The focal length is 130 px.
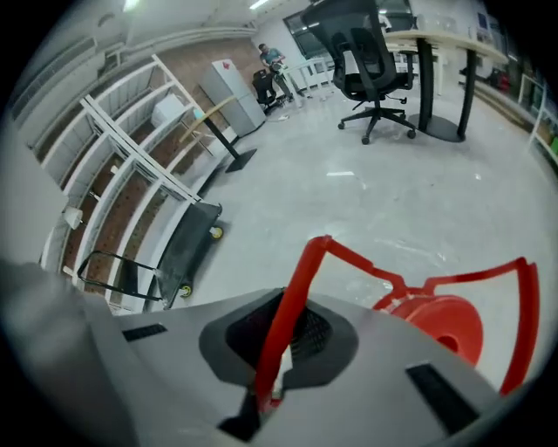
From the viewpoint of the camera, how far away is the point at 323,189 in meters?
0.81

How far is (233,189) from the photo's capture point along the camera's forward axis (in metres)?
1.39

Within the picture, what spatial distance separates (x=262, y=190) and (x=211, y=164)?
4.511 feet

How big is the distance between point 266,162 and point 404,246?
1389 millimetres

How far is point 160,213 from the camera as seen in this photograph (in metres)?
1.65

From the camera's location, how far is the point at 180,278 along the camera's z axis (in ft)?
2.49

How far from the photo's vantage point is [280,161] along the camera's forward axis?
1225 mm

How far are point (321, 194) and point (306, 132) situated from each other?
1068 mm

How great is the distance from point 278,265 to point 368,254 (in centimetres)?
44.3

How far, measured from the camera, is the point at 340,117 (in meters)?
1.23

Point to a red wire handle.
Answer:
(296,302)

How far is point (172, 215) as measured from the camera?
1.57 meters

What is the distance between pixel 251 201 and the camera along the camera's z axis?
110.1cm

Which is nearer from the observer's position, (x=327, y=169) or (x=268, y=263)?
(x=268, y=263)

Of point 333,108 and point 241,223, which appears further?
point 333,108

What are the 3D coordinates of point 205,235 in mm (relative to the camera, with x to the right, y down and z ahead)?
(-563, 62, 872)

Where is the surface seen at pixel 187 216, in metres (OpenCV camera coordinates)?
(-0.963, -0.099, 1.162)

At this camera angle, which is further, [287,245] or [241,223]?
[241,223]

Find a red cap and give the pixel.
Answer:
(445, 327)
